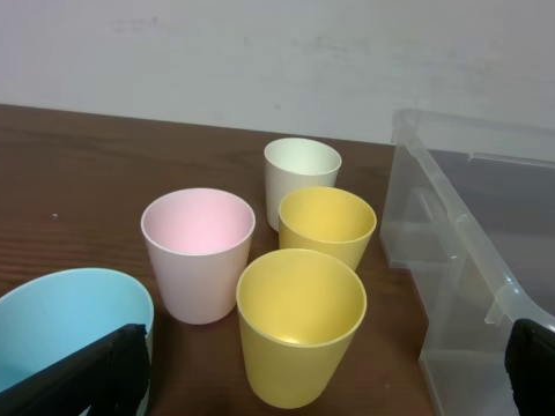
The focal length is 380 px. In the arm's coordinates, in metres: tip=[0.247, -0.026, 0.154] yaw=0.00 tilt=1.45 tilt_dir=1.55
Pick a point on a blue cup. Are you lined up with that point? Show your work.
Blue cup: at (72, 305)
Spot straight below the gripper: below the picture
Error right in the picture ≈ -0.122 m
Error up in the picture ≈ 0.083 m
Picture right, in the arm's axes = (cos(yaw), sin(yaw)) = (cos(0.00), sin(0.00)) = (1.000, 0.000)
Picture up, in the arm's axes = (-sin(yaw), cos(yaw)) = (0.000, 1.000)
Move = error right × picture right + error up × picture up = -0.122 × (1.000, 0.000) + 0.083 × (0.000, 1.000) = (-0.122, 0.083) m
New position = tip + move = (0.247, -0.026) + (-0.122, 0.083) = (0.125, 0.057) m
Distance to move = √((-0.122)² + 0.083²) = 0.148 m
Lined up (within 0.02 m)? 0.148 ≥ 0.02, so no
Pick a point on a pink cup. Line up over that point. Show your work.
Pink cup: at (198, 221)
Spot straight below the gripper: below the picture
Error right in the picture ≈ -0.079 m
Error up in the picture ≈ 0.179 m
Picture right, in the arm's axes = (cos(yaw), sin(yaw)) = (cos(0.00), sin(0.00)) = (1.000, 0.000)
Picture up, in the arm's axes = (-sin(yaw), cos(yaw)) = (0.000, 1.000)
Move = error right × picture right + error up × picture up = -0.079 × (1.000, 0.000) + 0.179 × (0.000, 1.000) = (-0.079, 0.179) m
New position = tip + move = (0.247, -0.026) + (-0.079, 0.179) = (0.168, 0.153) m
Distance to move = √((-0.079)² + 0.179²) = 0.196 m
Lined up before moving (within 0.02 m)? 0.196 ≥ 0.02, so no
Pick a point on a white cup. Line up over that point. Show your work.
White cup: at (303, 161)
Spot straight below the gripper: below the picture
Error right in the picture ≈ -0.002 m
Error up in the picture ≈ 0.292 m
Picture right, in the arm's axes = (cos(yaw), sin(yaw)) = (cos(0.00), sin(0.00)) = (1.000, 0.000)
Picture up, in the arm's axes = (-sin(yaw), cos(yaw)) = (0.000, 1.000)
Move = error right × picture right + error up × picture up = -0.002 × (1.000, 0.000) + 0.292 × (0.000, 1.000) = (-0.002, 0.292) m
New position = tip + move = (0.247, -0.026) + (-0.002, 0.292) = (0.245, 0.266) m
Distance to move = √((-0.002)² + 0.292²) = 0.292 m
Lined up before moving (within 0.02 m)? 0.292 ≥ 0.02, so no
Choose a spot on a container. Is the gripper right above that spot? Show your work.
Container: at (534, 215)
Spot straight below the gripper: below the picture
Error right in the picture ≈ 0.279 m
Error up in the picture ≈ 0.308 m
Picture right, in the arm's axes = (cos(yaw), sin(yaw)) = (cos(0.00), sin(0.00)) = (1.000, 0.000)
Picture up, in the arm's axes = (-sin(yaw), cos(yaw)) = (0.000, 1.000)
Move = error right × picture right + error up × picture up = 0.279 × (1.000, 0.000) + 0.308 × (0.000, 1.000) = (0.279, 0.308) m
New position = tip + move = (0.247, -0.026) + (0.279, 0.308) = (0.526, 0.282) m
Distance to move = √(0.279² + 0.308²) = 0.416 m
Lined up (within 0.02 m)? 0.416 ≥ 0.02, so no
